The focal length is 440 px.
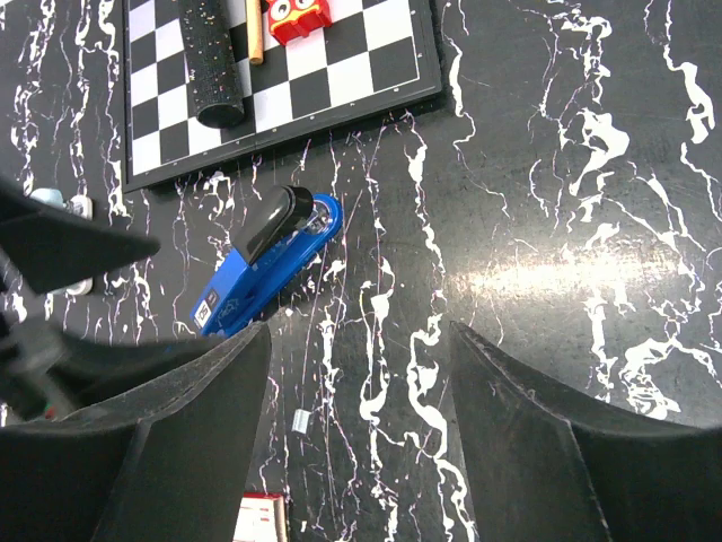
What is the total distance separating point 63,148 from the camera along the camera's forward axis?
0.502 meters

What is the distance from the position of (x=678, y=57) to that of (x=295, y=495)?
0.405 metres

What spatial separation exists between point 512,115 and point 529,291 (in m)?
0.125

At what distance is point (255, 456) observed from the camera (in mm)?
363

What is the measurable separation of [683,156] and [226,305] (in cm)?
32.7

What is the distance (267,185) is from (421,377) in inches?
8.17

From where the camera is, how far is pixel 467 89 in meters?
0.325

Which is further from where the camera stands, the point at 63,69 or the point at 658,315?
the point at 63,69

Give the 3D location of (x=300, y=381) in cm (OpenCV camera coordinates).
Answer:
(-4.9, 8.4, 35.4)

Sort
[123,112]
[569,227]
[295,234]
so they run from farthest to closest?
[123,112] → [295,234] → [569,227]

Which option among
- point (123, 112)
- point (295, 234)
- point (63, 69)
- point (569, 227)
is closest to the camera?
point (569, 227)

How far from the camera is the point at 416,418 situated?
31.5 cm

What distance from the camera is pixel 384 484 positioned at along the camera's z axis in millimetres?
319

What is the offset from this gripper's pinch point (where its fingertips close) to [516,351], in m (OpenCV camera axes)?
(0.104, 0.031, 0.145)

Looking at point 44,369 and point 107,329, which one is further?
point 107,329

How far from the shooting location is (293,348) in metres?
0.359

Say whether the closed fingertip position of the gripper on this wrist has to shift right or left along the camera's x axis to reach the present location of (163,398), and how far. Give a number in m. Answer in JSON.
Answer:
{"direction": "left", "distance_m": 0.036}

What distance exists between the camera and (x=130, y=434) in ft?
0.203

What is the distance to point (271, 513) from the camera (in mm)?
338

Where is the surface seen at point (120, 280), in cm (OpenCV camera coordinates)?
(-24.4, 0.5, 44.5)

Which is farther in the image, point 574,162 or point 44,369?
point 574,162

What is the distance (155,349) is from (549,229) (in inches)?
9.78

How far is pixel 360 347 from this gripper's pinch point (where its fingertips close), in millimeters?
191

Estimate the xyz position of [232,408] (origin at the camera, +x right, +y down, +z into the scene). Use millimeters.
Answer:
(-32, 33, 109)

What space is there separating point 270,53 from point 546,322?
1.009 feet

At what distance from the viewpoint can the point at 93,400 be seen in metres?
0.181

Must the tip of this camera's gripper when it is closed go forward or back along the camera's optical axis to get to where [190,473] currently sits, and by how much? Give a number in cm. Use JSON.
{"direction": "back", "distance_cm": 6.7}
